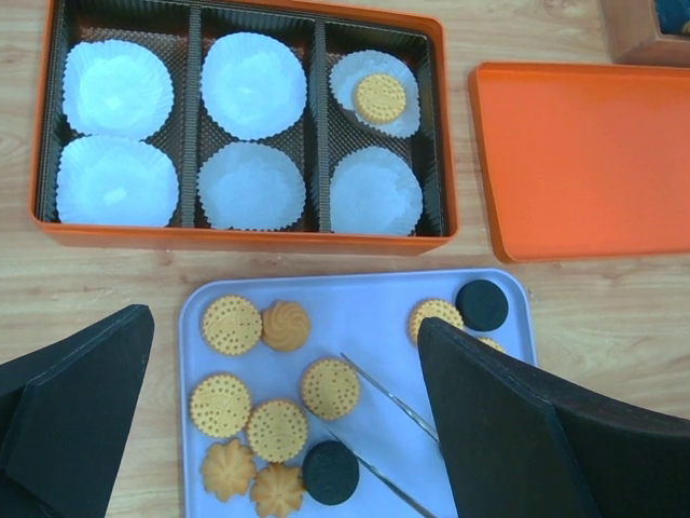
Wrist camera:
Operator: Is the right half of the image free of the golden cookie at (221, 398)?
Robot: yes
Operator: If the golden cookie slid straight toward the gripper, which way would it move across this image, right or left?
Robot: right
